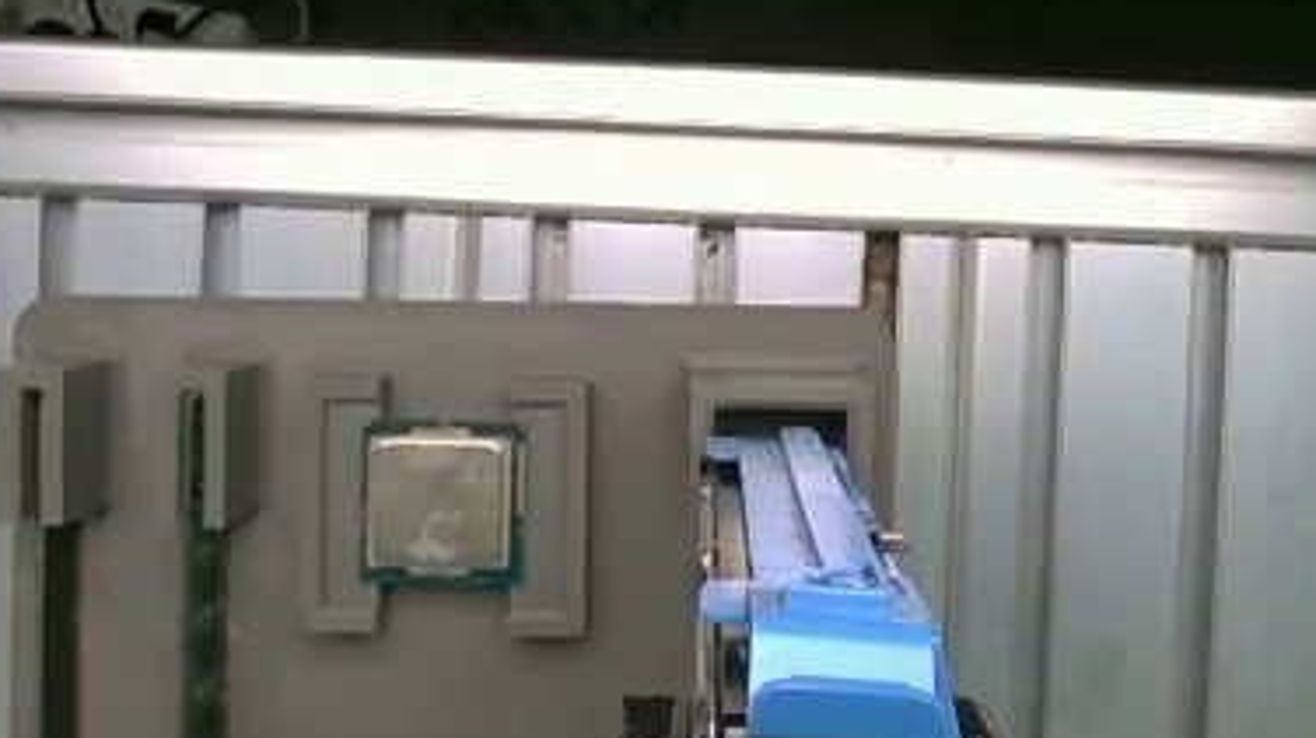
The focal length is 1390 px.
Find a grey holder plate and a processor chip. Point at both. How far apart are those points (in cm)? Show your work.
Grey holder plate: at (106, 358), depth ≈ 32.3 cm
Processor chip: at (446, 505), depth ≈ 31.3 cm
Gap in the image plane ≈ 8.8 cm
Depth gap = 32.3 − 31.3 = 1.0 cm
Distance = √(gap in the image plane² + depth gap²) = √(8.8² + 1.0²) = 8.9 cm
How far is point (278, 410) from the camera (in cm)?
32.1
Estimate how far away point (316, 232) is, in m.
0.334
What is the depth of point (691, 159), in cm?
33.5
